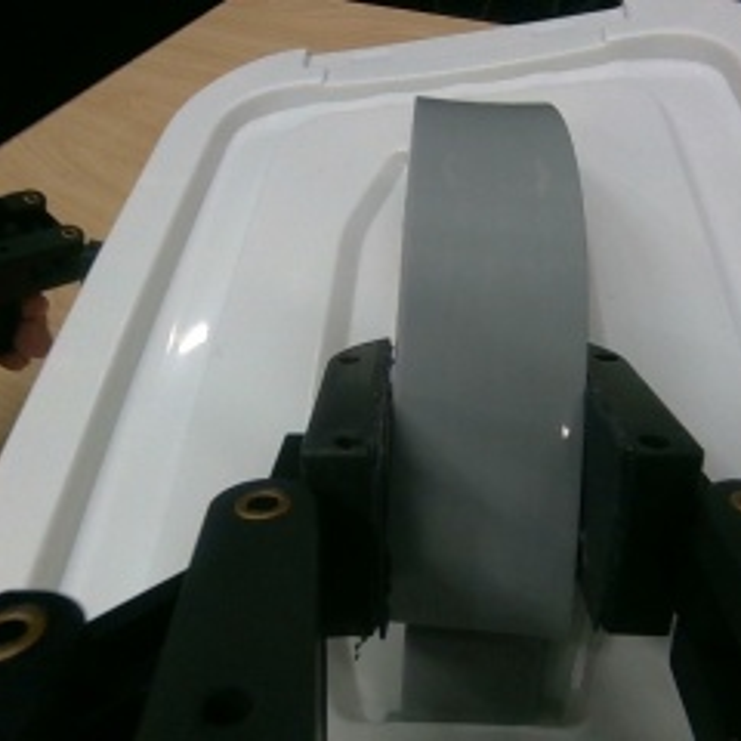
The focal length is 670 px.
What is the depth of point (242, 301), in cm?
17.0
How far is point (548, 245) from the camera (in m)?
0.10
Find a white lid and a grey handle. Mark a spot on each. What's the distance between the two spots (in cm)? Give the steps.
White lid: pixel (736, 310), depth ≈ 13.6 cm
Grey handle: pixel (492, 418), depth ≈ 8.9 cm
Offset across the image ≈ 5.9 cm
Depth offset = 13.6 − 8.9 = 4.7 cm
Total distance = √(offset across the image² + depth offset²) = √(5.9² + 4.7²) = 7.5 cm
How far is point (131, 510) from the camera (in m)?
0.14
